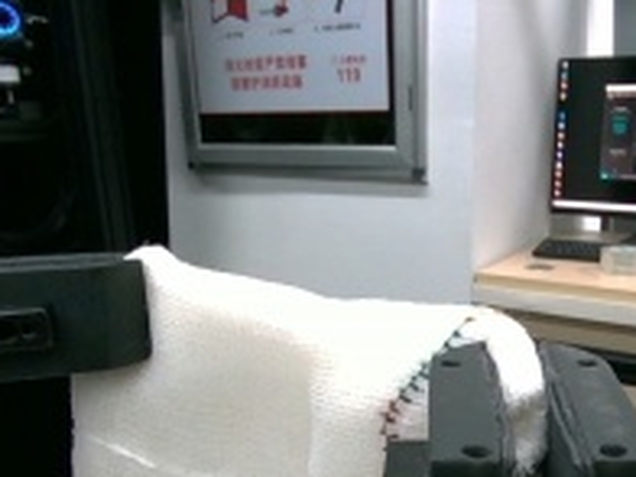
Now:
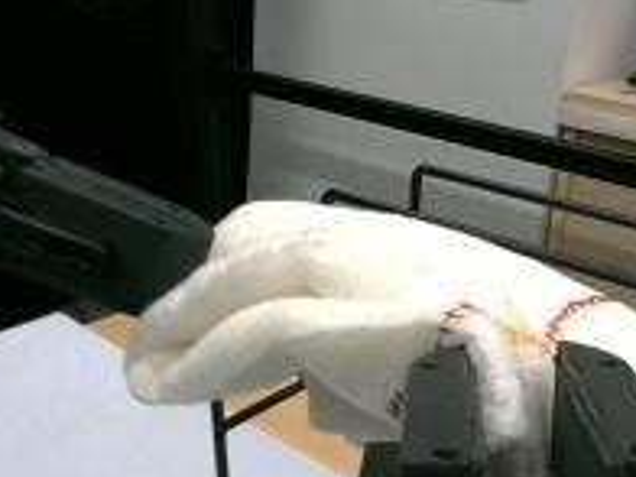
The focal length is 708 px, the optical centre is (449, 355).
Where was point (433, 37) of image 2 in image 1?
[344, 234]
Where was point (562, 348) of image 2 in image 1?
moved
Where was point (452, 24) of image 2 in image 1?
[361, 221]
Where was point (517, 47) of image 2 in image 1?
[424, 237]
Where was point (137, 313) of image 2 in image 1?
moved
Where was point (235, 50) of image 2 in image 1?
hidden
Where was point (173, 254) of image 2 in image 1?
moved
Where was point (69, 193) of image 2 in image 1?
moved
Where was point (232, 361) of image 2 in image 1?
moved
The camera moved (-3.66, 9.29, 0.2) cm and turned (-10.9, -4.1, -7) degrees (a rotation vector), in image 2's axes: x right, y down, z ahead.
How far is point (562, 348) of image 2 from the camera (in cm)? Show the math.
Same point in image 1: it moved, so can't triangulate
Depth ≈ 10.5 cm
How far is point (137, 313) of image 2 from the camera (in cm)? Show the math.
Same point in image 1: it moved, so can't triangulate
Depth ≈ 15.8 cm
